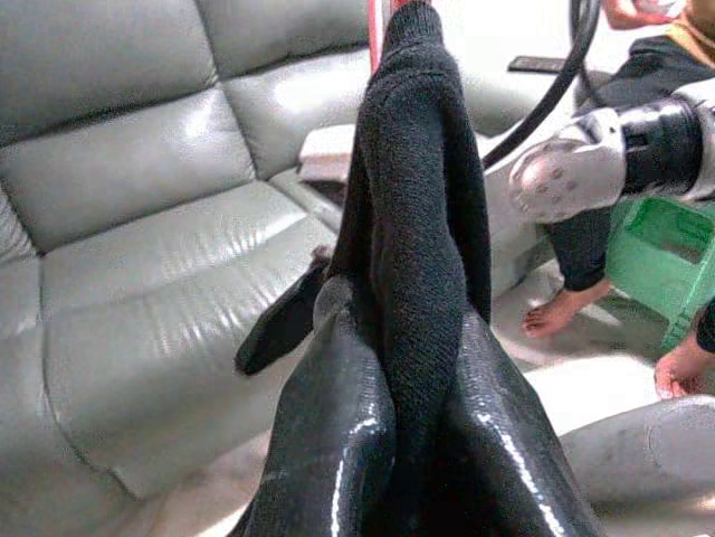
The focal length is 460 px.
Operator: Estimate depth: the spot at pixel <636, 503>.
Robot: 32.0 cm.
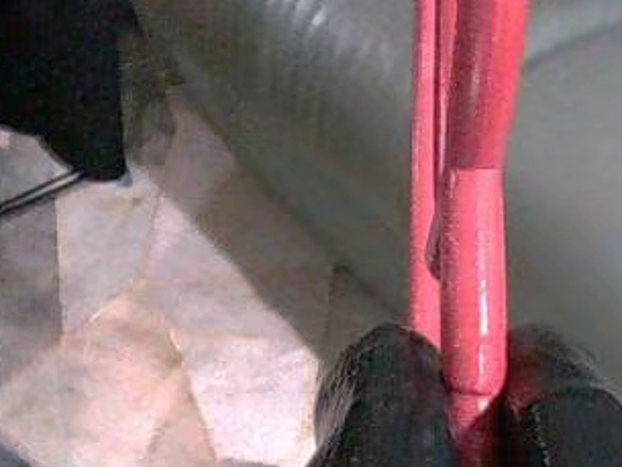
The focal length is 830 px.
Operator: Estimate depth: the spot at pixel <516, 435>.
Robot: 7.0 cm.
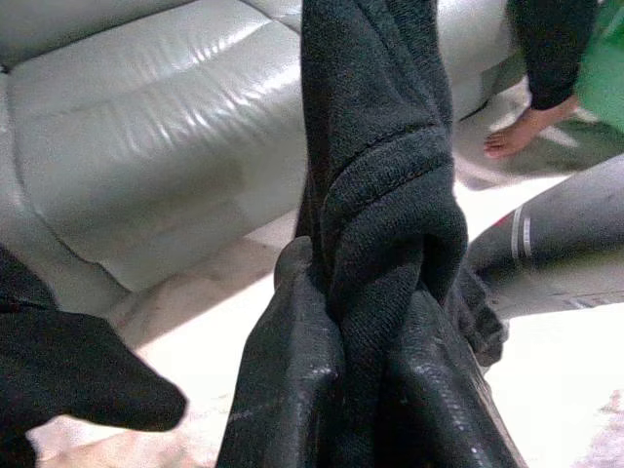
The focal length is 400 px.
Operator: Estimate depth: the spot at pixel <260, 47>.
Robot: 73.7 cm.
